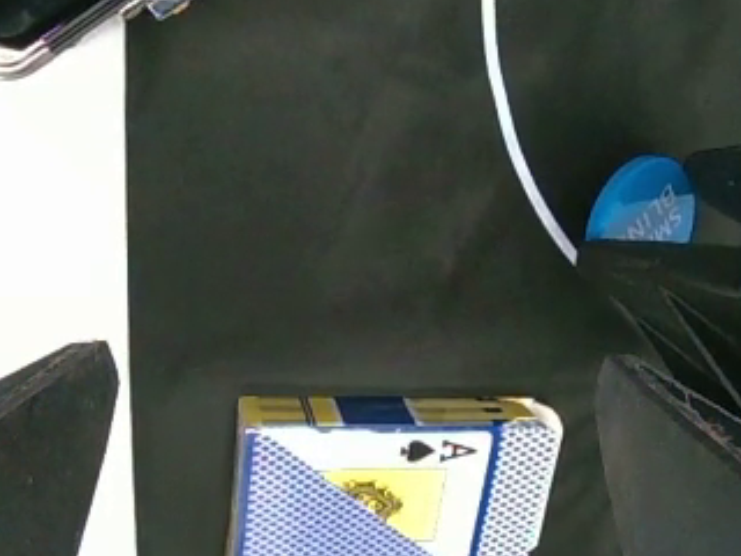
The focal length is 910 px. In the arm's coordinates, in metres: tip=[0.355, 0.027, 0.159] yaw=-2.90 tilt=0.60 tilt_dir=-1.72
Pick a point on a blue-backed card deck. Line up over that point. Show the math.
Blue-backed card deck: pixel (357, 489)
Going straight down, the gripper lands at: (254, 169)
Gap right in the image ≈ 0.029 m
Gap up in the image ≈ -0.111 m
Image right, in the arm's axes = (cos(yaw), sin(yaw)) = (cos(-2.90), sin(-2.90)) = (-0.971, -0.239)
Image up, in the arm's axes = (-sin(yaw), cos(yaw)) = (0.239, -0.971)
Move = gap right × image right + gap up × image up = 0.029 × (-0.971, -0.239) + (-0.111) × (0.239, -0.971) = (-0.055, 0.101) m
Goal = tip + move = (0.355, 0.027) + (-0.055, 0.101) = (0.300, 0.128) m
Distance to move = √((-0.055)² + 0.101²) = 0.115 m
Already lined up (within 0.02 m)? 0.115 ≥ 0.02, so no
